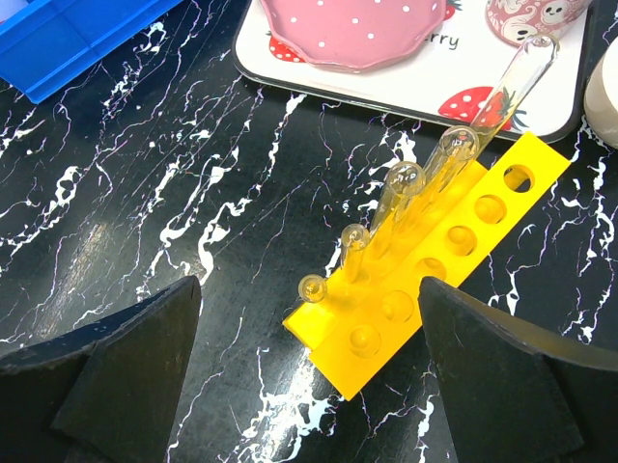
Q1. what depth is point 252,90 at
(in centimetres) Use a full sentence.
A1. The range from the camera to point 252,90 is 40.2 cm.

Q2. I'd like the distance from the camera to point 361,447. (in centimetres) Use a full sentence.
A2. Point 361,447 sits 31.8 cm from the camera.

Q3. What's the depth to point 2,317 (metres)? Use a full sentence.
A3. The camera sees point 2,317 at a depth of 0.363 m.

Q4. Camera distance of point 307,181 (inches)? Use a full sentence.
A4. The camera is separated from point 307,181 by 14.7 in.

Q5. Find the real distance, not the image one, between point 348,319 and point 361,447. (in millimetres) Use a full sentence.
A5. Point 361,447 lies at a distance from point 348,319 of about 141 mm.

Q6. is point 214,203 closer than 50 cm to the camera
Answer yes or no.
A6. Yes

